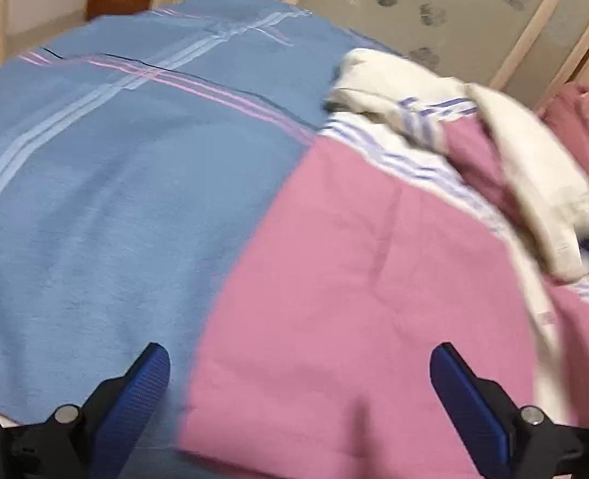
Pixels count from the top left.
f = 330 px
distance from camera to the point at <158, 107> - 23.2 centimetres.
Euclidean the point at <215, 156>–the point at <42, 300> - 14.3 centimetres.
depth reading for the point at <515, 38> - 82.3 centimetres.
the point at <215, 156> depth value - 21.8 centimetres.
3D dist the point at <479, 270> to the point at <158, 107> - 28.3 centimetres.
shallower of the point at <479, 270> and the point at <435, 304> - The point at <435, 304>.
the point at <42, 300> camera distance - 12.3 centimetres.
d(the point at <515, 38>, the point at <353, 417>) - 128.9 centimetres.
